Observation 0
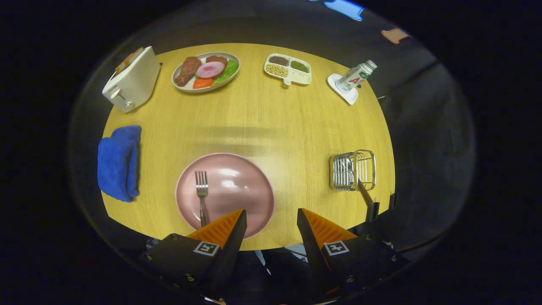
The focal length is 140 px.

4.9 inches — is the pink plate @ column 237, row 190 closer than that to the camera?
No
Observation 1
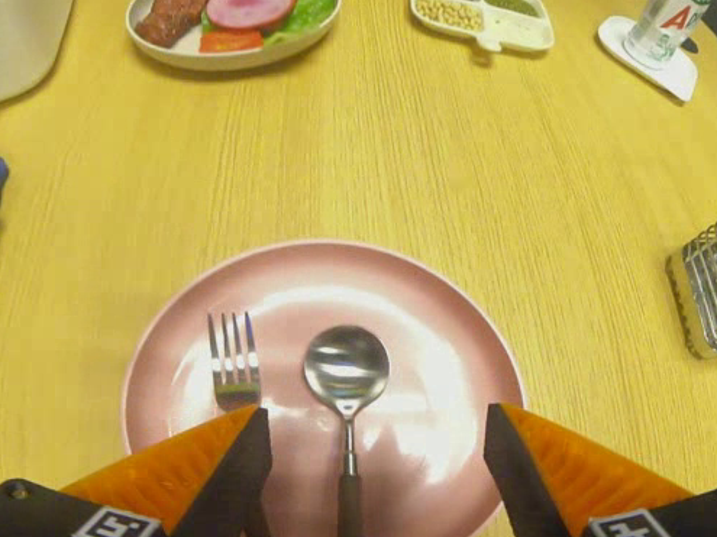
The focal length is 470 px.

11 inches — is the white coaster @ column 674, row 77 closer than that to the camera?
No
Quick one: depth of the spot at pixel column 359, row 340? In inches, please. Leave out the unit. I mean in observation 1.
10.4
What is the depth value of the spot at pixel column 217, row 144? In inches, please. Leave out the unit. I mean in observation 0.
11.7
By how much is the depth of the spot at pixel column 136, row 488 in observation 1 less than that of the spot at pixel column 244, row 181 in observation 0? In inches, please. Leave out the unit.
7.6
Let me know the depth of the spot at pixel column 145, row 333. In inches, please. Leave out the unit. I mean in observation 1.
8.9
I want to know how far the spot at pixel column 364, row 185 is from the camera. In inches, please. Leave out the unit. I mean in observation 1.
12.9
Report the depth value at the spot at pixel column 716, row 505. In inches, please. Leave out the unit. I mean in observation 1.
2.6
